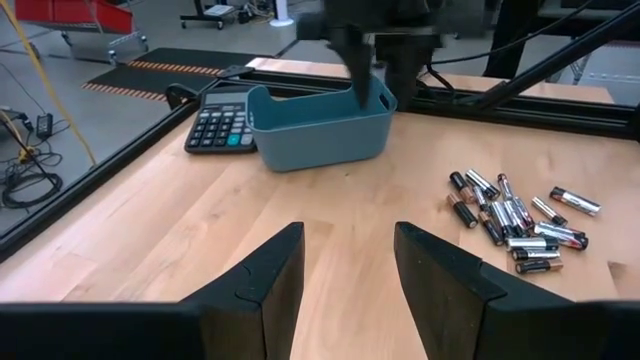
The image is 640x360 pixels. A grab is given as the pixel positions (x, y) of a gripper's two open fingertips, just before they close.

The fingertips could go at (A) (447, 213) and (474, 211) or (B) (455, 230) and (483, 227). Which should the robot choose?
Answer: A

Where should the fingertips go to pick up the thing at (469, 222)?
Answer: [[446, 214], [472, 209]]

